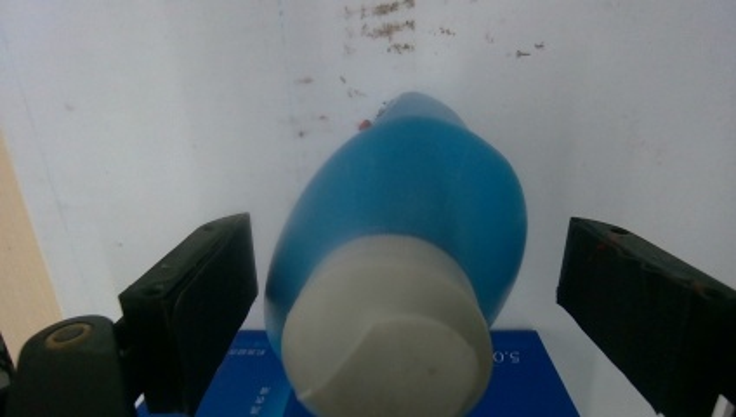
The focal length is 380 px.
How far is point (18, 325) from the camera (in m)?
0.34
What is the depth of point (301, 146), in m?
0.24
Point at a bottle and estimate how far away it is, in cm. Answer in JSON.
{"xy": [396, 261], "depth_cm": 5.8}
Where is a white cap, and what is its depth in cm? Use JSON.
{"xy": [387, 353], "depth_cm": 4.9}
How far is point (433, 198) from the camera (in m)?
0.07
